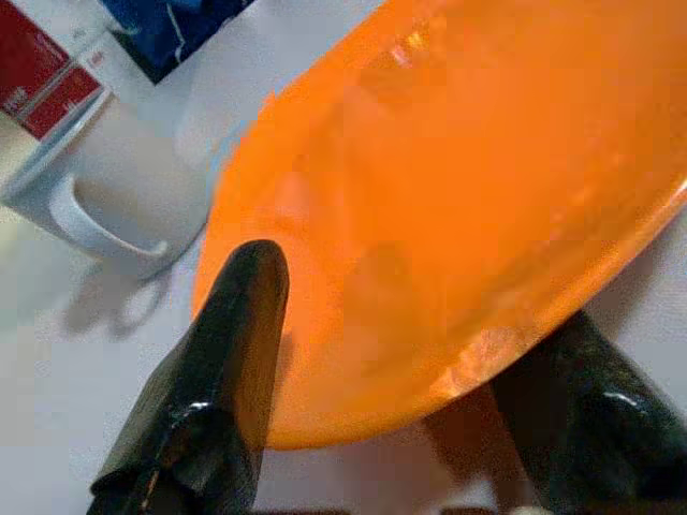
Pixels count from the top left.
Would you say point (x=23, y=336) sits under 56 cm away from the camera? Yes or no? Answer: Yes
Checking: how far is point (x=174, y=388) from my camera right now? (in cm) Digits only. Answer: 6.1
What's the camera-distance offset of point (x=140, y=185) beyond point (x=509, y=367)? (in cm) Digits only. Answer: 14.6
Let me know the depth of point (x=267, y=368). (in cm) Digits only. Answer: 7.8
How far is point (x=267, y=368) from point (x=156, y=336)? (in cm) Digits only. Answer: 12.8
